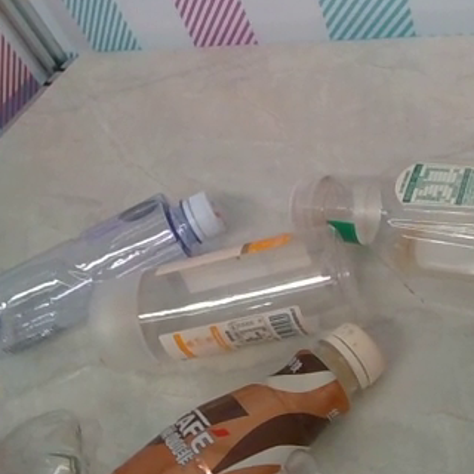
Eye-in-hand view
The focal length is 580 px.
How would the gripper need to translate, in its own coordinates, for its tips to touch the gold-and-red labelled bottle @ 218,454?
About 24 mm left, 155 mm down and 104 mm forward.

